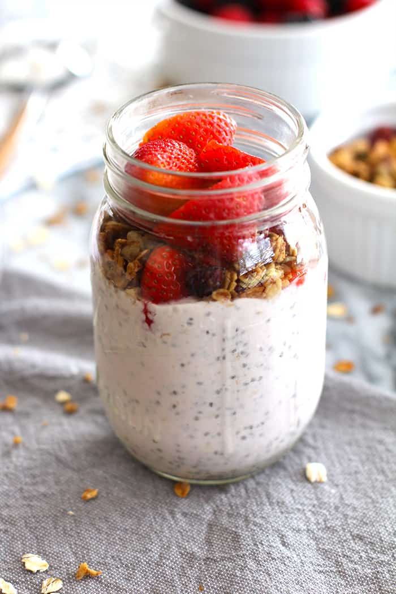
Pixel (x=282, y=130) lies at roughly 41cm from the camera.
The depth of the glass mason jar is 38cm.
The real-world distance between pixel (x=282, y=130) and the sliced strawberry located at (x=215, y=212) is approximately 5cm.
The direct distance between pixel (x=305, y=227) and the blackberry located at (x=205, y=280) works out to 5cm.
